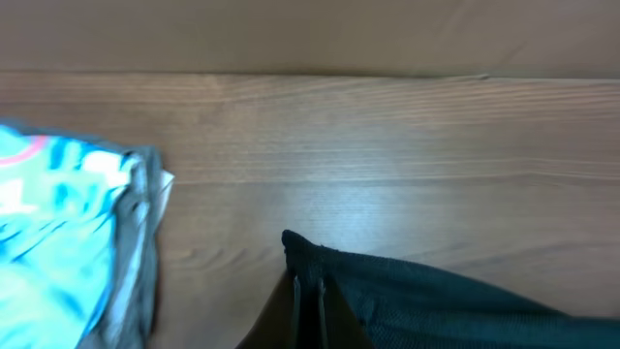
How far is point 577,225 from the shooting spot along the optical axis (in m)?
0.461

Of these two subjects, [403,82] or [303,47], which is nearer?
[303,47]

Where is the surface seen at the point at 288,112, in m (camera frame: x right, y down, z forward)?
(-0.034, -0.092, 0.466)

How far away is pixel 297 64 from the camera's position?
45.9cm

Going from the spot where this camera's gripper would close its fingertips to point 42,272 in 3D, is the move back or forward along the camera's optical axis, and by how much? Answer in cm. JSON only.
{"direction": "forward", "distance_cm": 18.4}

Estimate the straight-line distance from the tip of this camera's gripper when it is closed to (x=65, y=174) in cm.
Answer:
30.5

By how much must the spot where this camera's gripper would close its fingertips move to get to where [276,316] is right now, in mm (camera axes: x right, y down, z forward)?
(-6, -4, -30)

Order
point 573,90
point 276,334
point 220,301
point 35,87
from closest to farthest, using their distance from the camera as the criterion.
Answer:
point 276,334 → point 220,301 → point 35,87 → point 573,90

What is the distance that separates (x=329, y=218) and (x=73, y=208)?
289mm

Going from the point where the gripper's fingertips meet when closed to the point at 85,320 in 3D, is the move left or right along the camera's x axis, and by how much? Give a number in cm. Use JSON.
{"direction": "left", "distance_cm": 21.0}

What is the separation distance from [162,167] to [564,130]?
0.615 meters

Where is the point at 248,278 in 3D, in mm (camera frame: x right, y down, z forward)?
(-81, 134, 407)

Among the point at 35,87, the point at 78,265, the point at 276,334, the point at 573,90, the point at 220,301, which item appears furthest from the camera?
the point at 573,90

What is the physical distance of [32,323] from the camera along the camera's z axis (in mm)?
268

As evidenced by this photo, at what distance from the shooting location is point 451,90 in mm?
497

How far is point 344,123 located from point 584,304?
421 millimetres

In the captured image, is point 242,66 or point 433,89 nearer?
point 242,66

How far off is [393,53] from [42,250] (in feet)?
1.520

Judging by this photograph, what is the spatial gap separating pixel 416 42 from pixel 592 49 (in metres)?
0.276

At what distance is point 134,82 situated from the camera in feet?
1.501

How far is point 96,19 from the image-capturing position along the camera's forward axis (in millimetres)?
356

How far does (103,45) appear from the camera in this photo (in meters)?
0.399

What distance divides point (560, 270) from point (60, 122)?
73.5 centimetres

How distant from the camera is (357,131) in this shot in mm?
468

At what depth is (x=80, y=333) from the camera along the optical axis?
0.287 metres

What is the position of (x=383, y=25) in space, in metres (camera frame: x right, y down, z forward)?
(0.088, -0.184, 0.386)
